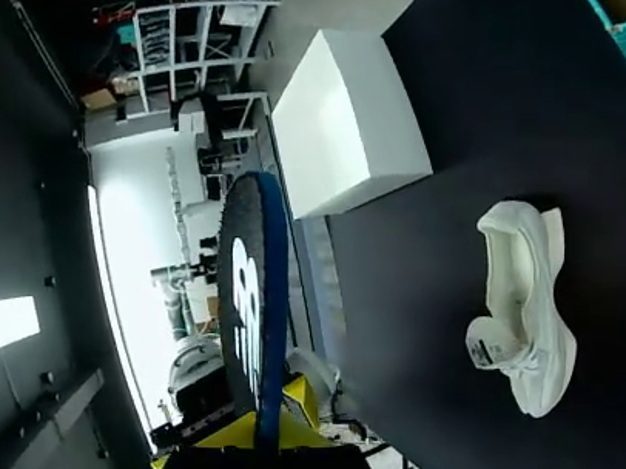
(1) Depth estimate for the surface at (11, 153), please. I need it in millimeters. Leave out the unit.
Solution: 2760
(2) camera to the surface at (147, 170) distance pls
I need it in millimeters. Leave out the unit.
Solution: 4484
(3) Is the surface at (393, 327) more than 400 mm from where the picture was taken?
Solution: yes
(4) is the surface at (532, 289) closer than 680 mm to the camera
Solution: yes
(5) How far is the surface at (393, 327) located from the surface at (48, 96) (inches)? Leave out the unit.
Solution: 181.3
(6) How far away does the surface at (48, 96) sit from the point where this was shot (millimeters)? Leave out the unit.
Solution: 2868
